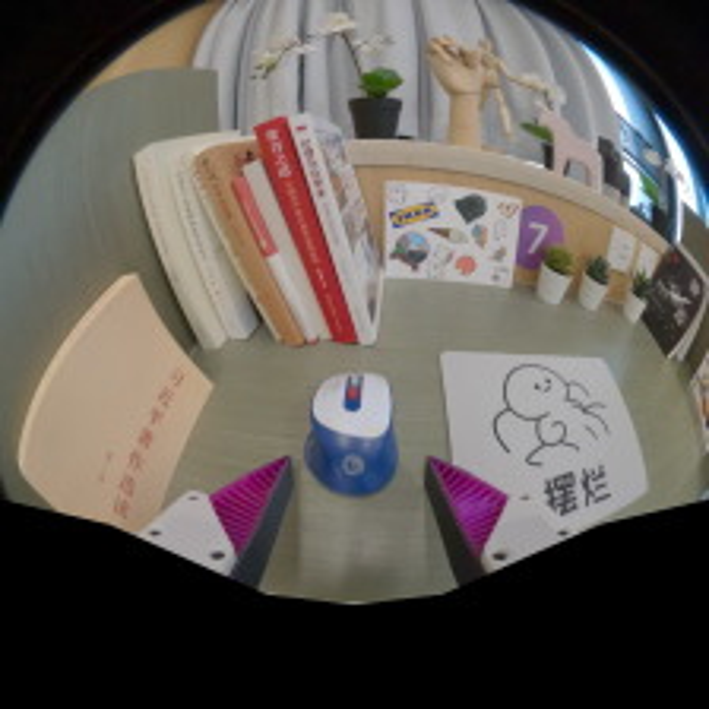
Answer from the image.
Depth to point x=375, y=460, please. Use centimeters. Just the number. 18.3
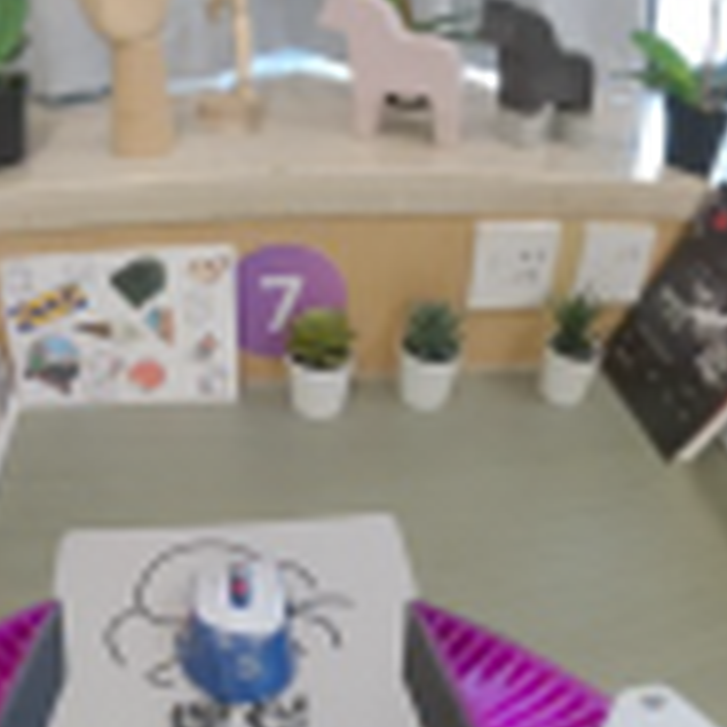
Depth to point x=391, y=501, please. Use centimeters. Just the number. 55.4
